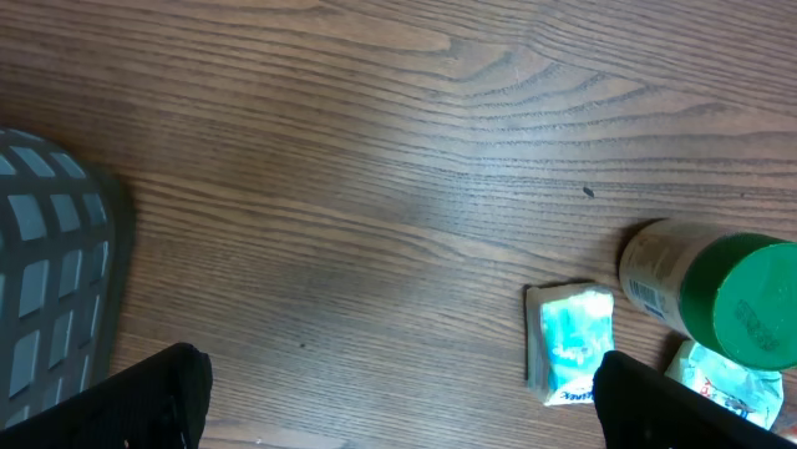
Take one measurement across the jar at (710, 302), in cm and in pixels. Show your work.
True size ≈ 6.3 cm
Edge pixels: (702, 344), (725, 228)
Size in pixels = √((725 - 702)² + (344 - 228)²) = 118 px
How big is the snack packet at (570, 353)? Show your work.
True size ≈ 7.5 cm
Edge pixels: (569, 286), (571, 403)
Size in pixels = √((571 - 569)² + (403 - 286)²) = 117 px
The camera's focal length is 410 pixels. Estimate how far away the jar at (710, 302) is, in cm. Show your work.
Depth = focal length · true size / size in pixels = 410 · 6.3 / 118 = 21.9 cm
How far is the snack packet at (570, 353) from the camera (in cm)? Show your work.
Depth = focal length · true size / size in pixels = 410 · 7.5 / 117 = 26.3 cm
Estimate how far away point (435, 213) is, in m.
0.267
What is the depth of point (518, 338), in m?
0.282
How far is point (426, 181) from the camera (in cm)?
26.4
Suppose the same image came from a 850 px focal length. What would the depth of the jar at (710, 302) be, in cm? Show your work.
Depth = focal length · true size / size in pixels = 850 · 6.3 / 118 = 45.4 cm
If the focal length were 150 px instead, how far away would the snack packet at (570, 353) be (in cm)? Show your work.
Depth = focal length · true size / size in pixels = 150 · 7.5 / 117 = 9.6 cm
